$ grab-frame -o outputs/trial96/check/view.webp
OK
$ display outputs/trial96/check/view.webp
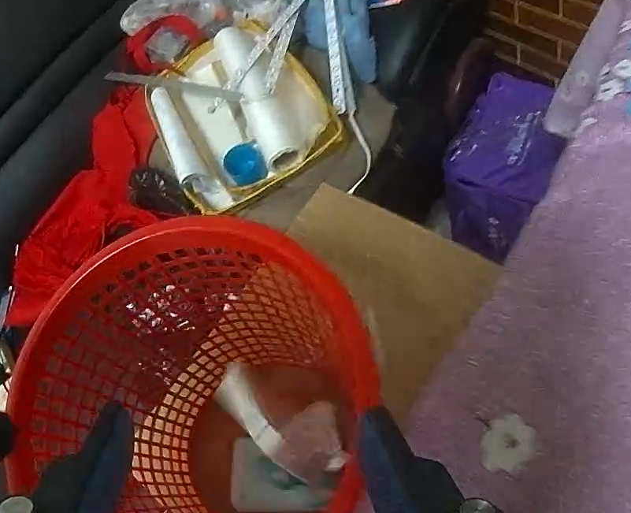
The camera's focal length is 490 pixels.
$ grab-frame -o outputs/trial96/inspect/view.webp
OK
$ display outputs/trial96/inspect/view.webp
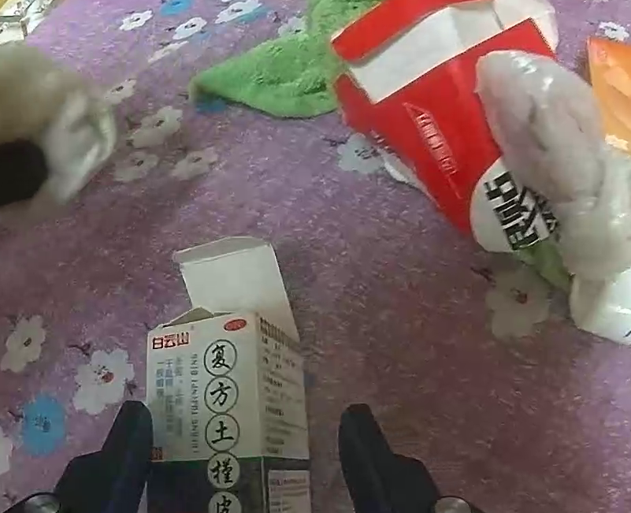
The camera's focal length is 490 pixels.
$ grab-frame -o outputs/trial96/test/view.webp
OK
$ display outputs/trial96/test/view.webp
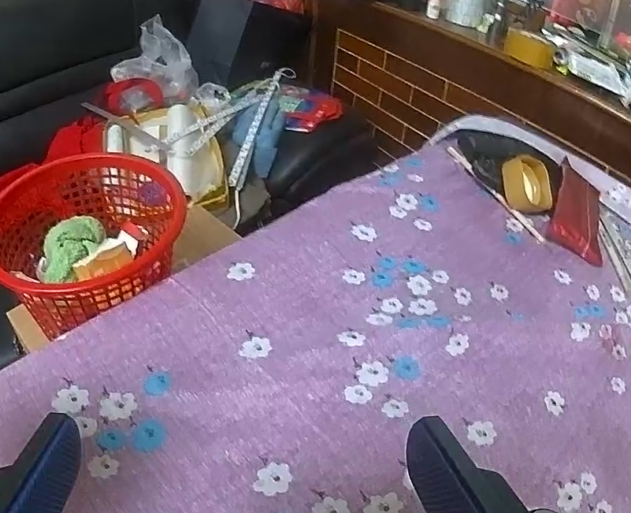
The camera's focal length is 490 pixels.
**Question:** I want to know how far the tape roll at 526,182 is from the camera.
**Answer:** 55.6 cm

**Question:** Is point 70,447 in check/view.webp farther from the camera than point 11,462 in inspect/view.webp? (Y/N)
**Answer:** Y

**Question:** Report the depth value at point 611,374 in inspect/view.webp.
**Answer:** 14.1 cm

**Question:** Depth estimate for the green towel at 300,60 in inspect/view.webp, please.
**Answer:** 20.2 cm

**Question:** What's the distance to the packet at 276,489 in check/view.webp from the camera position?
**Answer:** 33.1 cm

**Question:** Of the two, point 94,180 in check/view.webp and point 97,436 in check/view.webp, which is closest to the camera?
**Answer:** Point 97,436 in check/view.webp

